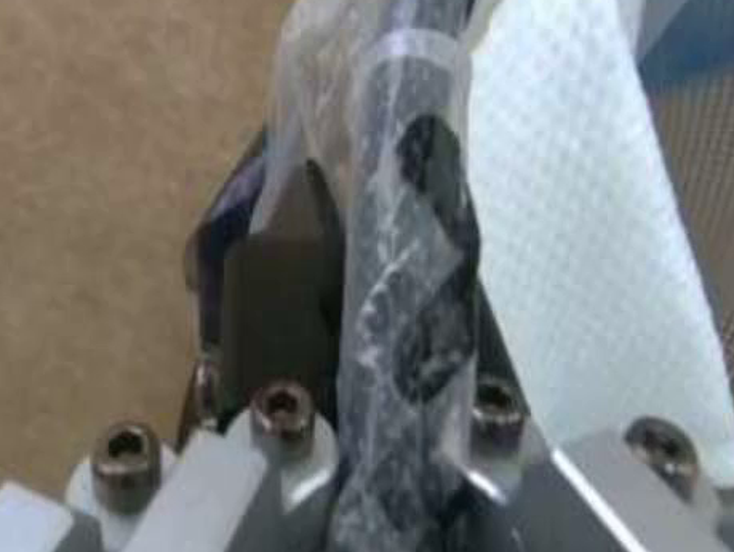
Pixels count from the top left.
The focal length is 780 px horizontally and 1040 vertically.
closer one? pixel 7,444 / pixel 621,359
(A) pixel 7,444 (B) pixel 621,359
(B) pixel 621,359
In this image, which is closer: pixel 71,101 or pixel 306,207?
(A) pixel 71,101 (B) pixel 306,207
(B) pixel 306,207
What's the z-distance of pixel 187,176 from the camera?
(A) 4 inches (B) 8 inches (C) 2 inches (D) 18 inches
(D) 18 inches
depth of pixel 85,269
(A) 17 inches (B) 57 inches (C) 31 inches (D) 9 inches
(A) 17 inches
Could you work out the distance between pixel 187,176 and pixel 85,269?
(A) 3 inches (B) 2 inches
(A) 3 inches
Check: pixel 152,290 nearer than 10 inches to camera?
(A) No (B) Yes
(A) No
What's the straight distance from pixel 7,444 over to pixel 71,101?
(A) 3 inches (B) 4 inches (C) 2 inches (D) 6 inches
(D) 6 inches
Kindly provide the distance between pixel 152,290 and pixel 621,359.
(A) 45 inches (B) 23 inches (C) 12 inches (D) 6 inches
(C) 12 inches
